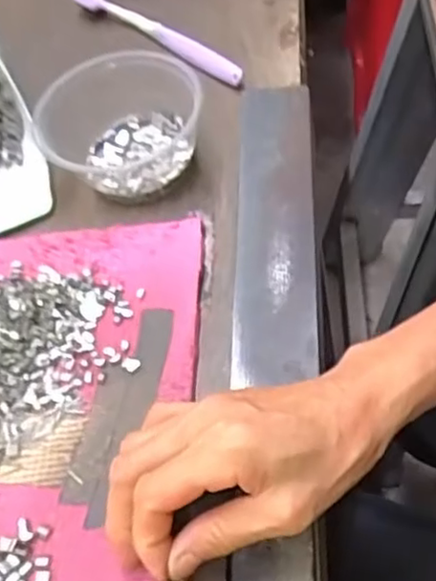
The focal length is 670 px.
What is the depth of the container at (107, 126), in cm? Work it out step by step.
Edges: (32, 114), (200, 114)
True size: about 11.3 cm
Size in pixels = 200 - 32 = 168 px
Depth = focal length * true size / size in pixels = 670 * 11.3 / 168 = 45.1 cm
